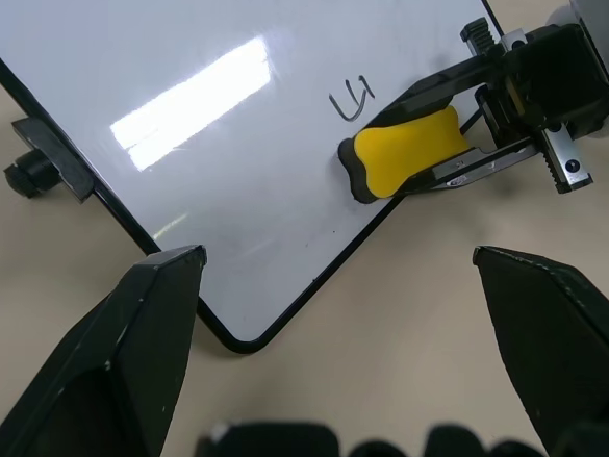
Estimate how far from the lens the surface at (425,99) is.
About 0.181 metres

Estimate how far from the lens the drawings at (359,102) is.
About 0.178 metres

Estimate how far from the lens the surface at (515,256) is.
About 0.087 metres

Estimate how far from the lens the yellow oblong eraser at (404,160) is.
About 0.178 metres

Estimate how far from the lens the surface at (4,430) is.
About 0.053 metres

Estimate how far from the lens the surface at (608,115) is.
About 0.173 metres

